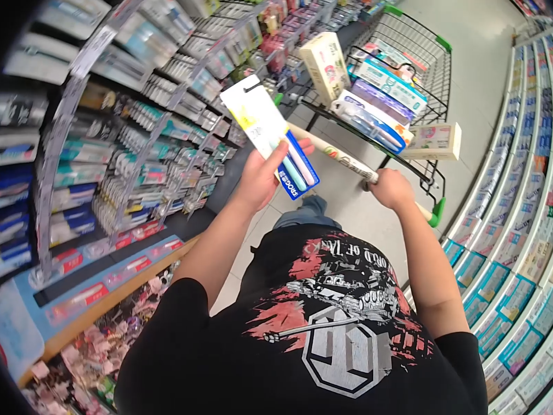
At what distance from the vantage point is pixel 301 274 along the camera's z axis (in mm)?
318

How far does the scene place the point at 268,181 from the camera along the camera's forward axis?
0.34 m

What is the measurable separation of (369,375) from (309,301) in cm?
11.6

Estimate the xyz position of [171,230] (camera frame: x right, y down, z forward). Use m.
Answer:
(-0.489, 0.102, 0.897)

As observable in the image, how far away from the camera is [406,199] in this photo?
0.38m

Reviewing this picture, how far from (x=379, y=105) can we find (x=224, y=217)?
20.21 inches

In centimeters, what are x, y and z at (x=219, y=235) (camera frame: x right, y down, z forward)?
(-9.4, 4.6, 34.2)

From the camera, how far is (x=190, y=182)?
0.94 meters

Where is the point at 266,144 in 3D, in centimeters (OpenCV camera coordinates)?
(-1.8, -10.8, 35.4)

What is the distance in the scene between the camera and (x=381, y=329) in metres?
0.21

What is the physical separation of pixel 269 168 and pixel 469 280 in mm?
1292

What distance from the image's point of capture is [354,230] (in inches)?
51.68

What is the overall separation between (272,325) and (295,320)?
0.03 m

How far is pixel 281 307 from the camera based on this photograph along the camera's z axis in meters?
0.22

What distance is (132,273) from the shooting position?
0.54m

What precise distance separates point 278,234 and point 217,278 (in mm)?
266

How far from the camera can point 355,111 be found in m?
0.50

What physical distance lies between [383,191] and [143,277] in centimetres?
86.2
